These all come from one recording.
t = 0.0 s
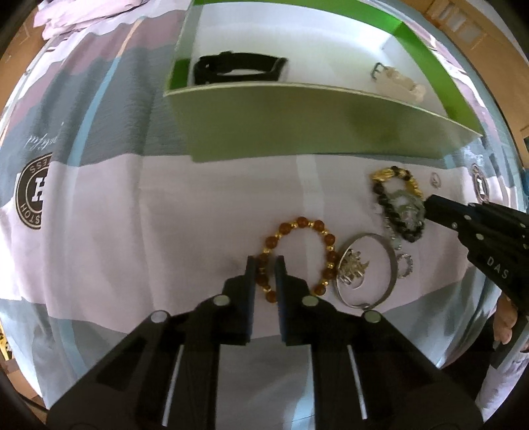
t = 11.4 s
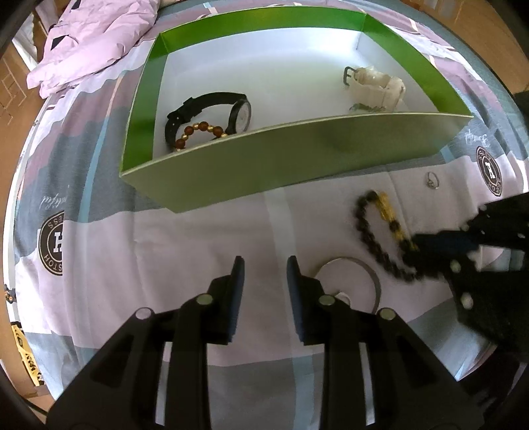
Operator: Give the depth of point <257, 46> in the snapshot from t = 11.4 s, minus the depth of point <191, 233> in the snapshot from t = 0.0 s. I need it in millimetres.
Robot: 74 millimetres
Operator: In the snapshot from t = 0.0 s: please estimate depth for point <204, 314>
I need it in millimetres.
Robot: 69 millimetres
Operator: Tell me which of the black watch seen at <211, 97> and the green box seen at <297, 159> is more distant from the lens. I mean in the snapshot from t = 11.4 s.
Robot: The black watch
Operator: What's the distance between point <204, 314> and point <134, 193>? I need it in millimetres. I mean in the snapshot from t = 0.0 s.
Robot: 102 millimetres
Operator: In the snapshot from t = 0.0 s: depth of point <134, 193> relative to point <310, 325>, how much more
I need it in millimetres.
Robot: 55 millimetres
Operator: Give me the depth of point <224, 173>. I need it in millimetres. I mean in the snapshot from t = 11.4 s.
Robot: 115 millimetres
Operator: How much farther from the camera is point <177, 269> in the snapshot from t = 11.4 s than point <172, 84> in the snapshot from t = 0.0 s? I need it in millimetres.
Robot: 70 millimetres
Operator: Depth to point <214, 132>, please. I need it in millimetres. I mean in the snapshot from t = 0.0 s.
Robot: 102 millimetres
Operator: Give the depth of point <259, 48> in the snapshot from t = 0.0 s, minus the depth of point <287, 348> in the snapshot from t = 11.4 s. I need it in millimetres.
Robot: 46 millimetres
